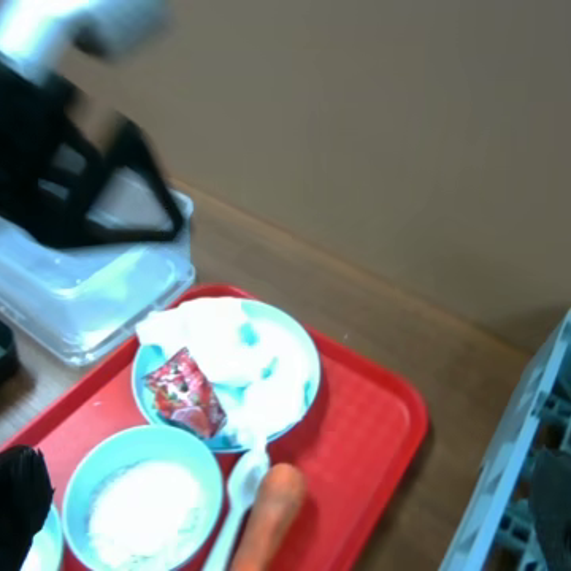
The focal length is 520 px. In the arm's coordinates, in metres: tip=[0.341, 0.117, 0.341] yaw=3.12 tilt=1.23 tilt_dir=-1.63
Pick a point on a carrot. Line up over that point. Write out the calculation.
Carrot: pixel (283, 486)
Spot straight below the gripper: below the image
Error right in the image: about 0.023 m
Error up in the image: about 0.139 m
Image right, in the arm's axes = (cos(yaw), sin(yaw)) = (cos(3.12), sin(3.12)) = (-1.000, 0.022)
Image up, in the arm's axes = (-sin(yaw), cos(yaw)) = (-0.022, -1.000)
Move = error right * image right + error up * image up = 0.023 * (-1.000, 0.022) + 0.139 * (-0.022, -1.000) = (-0.026, -0.138) m
Goal = tip + move = (0.341, 0.117) + (-0.026, -0.138) = (0.315, -0.021) m
Length of the move = sqrt((-0.026)^2 + (-0.138)^2) = 0.140 m
Lined up to begin with (within 0.02 m)? 0.140 >= 0.02, so no
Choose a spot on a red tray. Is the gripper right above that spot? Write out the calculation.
Red tray: pixel (352, 443)
Spot straight below the gripper: below the image
Error right in the image: about 0.091 m
Error up in the image: about 0.198 m
Image right, in the arm's axes = (cos(yaw), sin(yaw)) = (cos(3.12), sin(3.12)) = (-1.000, 0.022)
Image up, in the arm's axes = (-sin(yaw), cos(yaw)) = (-0.022, -1.000)
Move = error right * image right + error up * image up = 0.091 * (-1.000, 0.022) + 0.198 * (-0.022, -1.000) = (-0.095, -0.196) m
Goal = tip + move = (0.341, 0.117) + (-0.095, -0.196) = (0.246, -0.079) m
Length of the move = sqrt((-0.095)^2 + (-0.196)^2) = 0.218 m
Lined up (within 0.02 m)? 0.218 >= 0.02, so no
